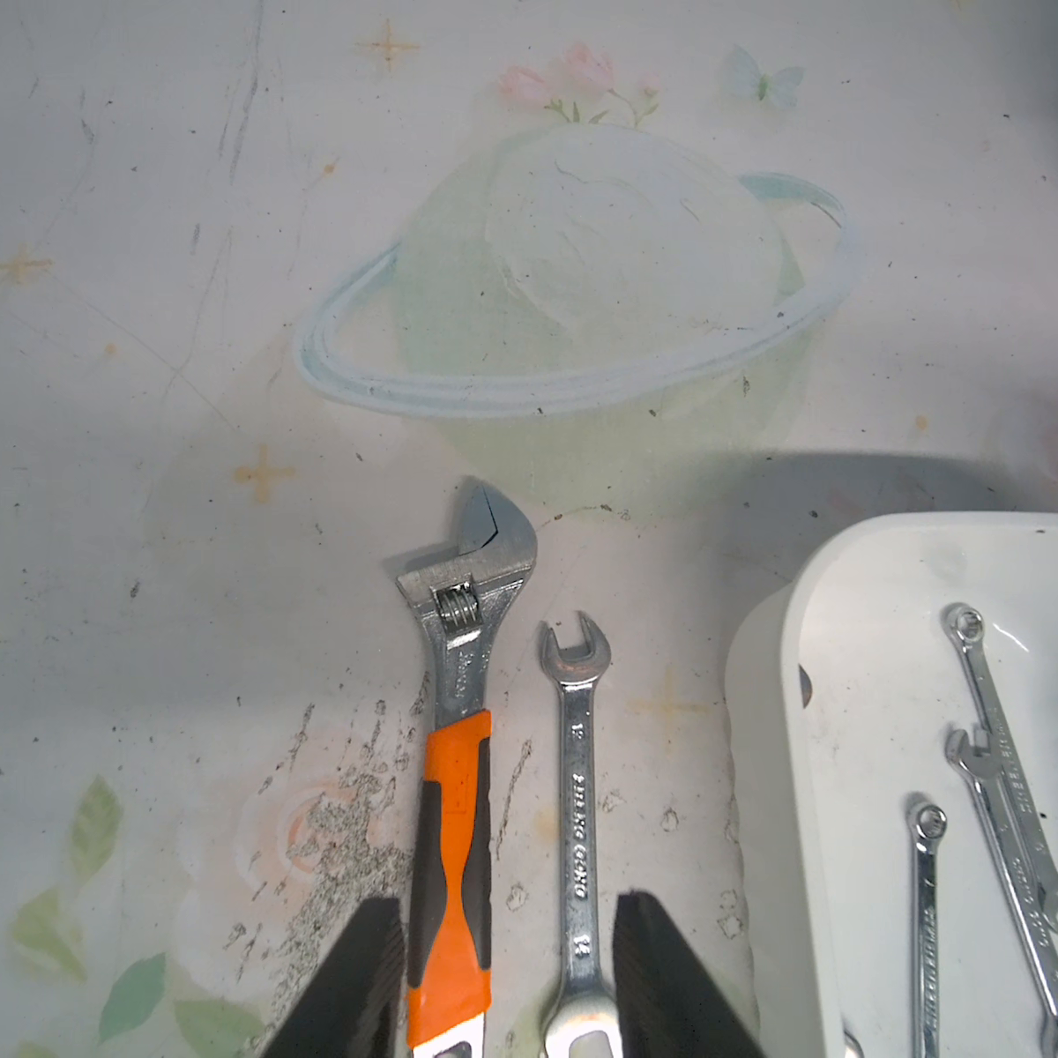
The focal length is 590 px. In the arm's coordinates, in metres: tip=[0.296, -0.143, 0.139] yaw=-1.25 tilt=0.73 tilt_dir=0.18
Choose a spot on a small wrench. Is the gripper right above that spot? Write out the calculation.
Small wrench: at (963, 622)
Going straight down, the gripper lands at: (466, 806)
Offset right in the image ≈ 0.211 m
Offset up in the image ≈ 0.065 m
Image right, in the arm's axes = (cos(yaw), sin(yaw)) = (cos(-1.25), sin(-1.25)) = (0.315, -0.949)
Image up, in the arm's axes = (-sin(yaw), cos(yaw)) = (0.949, 0.315)
Move = offset right × image right + offset up × image up = 0.211 × (0.315, -0.949) + 0.065 × (0.949, 0.315) = (0.128, -0.180) m
Target = tip + move = (0.296, -0.143) + (0.128, -0.180) = (0.424, -0.323) m
Distance to move = √(0.128² + (-0.180)²) = 0.221 m
Lined up (within 0.02 m)? 0.221 ≥ 0.02, so no
